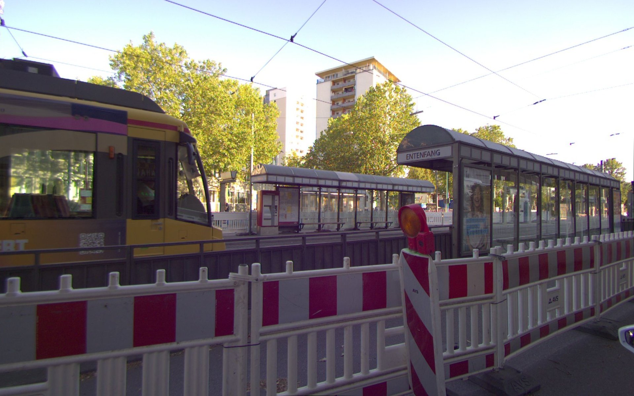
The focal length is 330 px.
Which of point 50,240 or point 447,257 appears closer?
point 50,240

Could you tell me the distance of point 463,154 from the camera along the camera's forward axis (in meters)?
6.89

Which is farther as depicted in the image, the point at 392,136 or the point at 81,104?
the point at 392,136

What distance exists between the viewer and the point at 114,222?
5.09 meters

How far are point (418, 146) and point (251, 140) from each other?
3240 centimetres

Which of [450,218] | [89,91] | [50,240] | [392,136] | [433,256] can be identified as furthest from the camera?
[392,136]

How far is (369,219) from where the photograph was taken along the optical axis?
18808mm

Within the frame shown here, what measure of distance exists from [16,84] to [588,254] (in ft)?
25.7

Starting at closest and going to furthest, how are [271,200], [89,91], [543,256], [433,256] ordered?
[543,256] → [89,91] → [433,256] → [271,200]

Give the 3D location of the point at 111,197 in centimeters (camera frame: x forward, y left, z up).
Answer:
(509, 325, 4)

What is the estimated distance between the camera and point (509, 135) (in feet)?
221

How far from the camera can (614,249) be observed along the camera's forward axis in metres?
4.49

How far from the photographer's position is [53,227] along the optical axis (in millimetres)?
4631

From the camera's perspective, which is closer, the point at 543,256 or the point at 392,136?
the point at 543,256

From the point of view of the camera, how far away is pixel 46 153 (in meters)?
4.58

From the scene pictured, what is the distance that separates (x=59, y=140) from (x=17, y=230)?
1.30 metres

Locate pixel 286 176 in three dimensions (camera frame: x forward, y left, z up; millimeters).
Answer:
(14151, 1447, 992)

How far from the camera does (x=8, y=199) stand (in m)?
5.66

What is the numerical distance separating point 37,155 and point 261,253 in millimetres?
5921

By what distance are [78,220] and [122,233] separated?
604 millimetres

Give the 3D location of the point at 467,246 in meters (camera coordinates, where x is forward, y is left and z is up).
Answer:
(6.92, -3.14, -0.94)

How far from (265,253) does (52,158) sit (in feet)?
19.3

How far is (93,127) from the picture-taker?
494 cm
